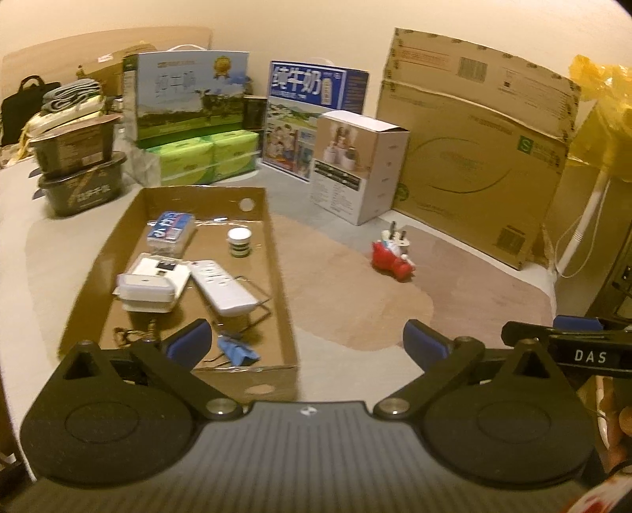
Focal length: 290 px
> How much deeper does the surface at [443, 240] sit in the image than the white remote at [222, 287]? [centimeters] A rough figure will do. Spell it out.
Twenty-five centimetres
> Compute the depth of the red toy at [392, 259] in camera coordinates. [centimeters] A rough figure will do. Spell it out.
Forty-two centimetres
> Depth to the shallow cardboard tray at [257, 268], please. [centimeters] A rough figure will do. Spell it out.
Forty centimetres
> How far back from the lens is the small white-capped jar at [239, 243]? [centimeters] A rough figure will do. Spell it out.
Forty centimetres
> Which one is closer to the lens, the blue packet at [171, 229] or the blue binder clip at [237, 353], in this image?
The blue binder clip
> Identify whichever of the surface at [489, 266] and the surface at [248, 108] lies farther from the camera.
The surface at [248, 108]
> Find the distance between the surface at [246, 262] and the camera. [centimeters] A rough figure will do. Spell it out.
Forty-one centimetres
